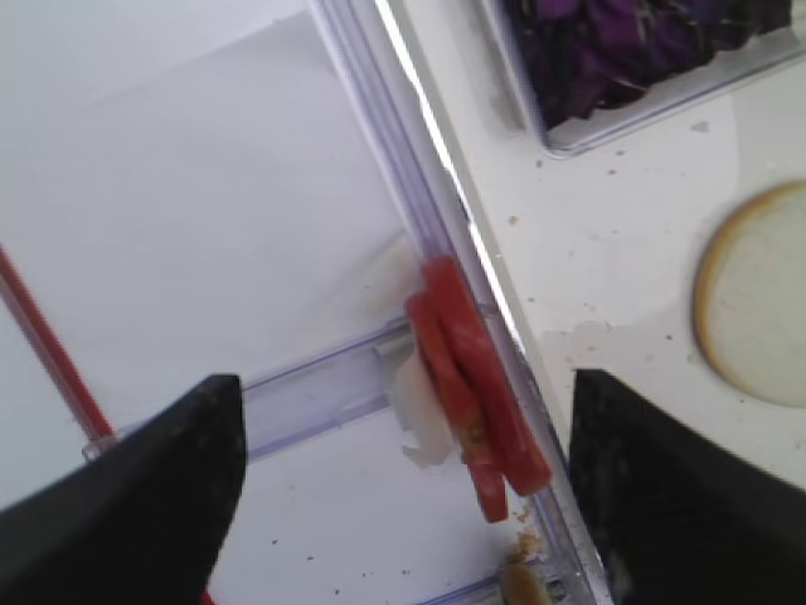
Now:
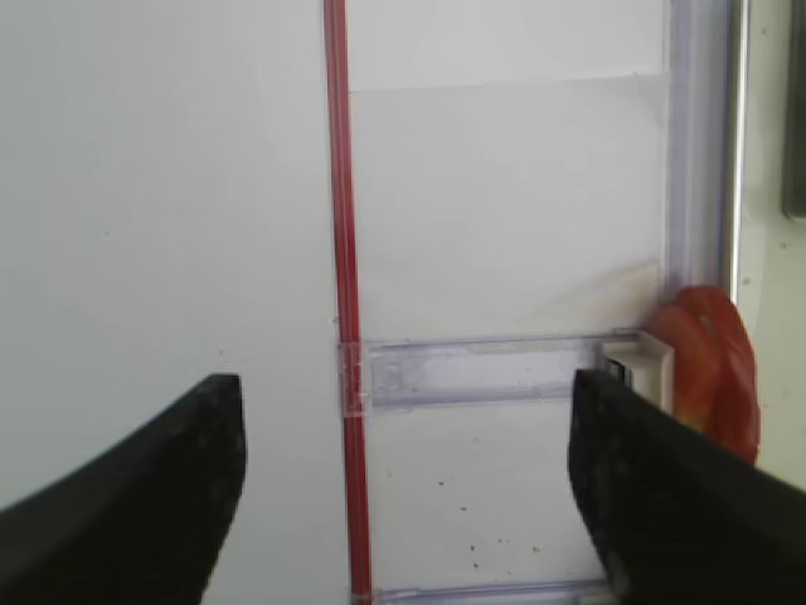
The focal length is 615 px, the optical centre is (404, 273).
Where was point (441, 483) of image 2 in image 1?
[276, 540]
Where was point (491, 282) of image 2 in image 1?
[228, 321]
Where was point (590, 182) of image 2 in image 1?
[285, 169]
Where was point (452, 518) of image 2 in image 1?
[303, 571]
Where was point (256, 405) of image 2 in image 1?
hidden
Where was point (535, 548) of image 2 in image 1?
[404, 568]
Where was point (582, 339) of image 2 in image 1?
[358, 347]
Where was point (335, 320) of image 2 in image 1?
[75, 423]
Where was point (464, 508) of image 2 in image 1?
[310, 557]
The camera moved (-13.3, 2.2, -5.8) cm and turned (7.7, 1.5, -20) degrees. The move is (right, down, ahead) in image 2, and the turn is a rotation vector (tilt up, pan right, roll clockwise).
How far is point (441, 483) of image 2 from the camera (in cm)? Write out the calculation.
In image 1: (276, 540)
Lens distortion: small
Without the rotation = (276, 540) rotated by (-7.7, -1.5, 20) degrees = (145, 576)
Parallax in x = 145 - 441 = -296 px
Pixels from centre = 145 - 404 = -259 px
Depth = (focal length × move right - pixels from centre × move ahead) / parallax = (615 × (-13.3) - (-259) × (-5.8)) / (-296) = (-8179.5 - 1502.2) / (-296) = -9681.7 / (-296) = 32.7 cm
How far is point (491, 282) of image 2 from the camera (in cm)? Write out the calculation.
In image 1: (228, 321)
Lens distortion: small
Without the rotation = (228, 321) rotated by (-7.7, -1.5, 20) degrees = (188, 337)
Parallax in x = 188 - 491 = -303 px
Pixels from centre = 188 - 404 = -216 px
Depth = (focal length × move right - pixels from centre × move ahead) / parallax = (615 × (-13.3) - (-216) × (-5.8)) / (-303) = (-8179.5 - 1252.8) / (-303) = -9432.3 / (-303) = 31.1 cm
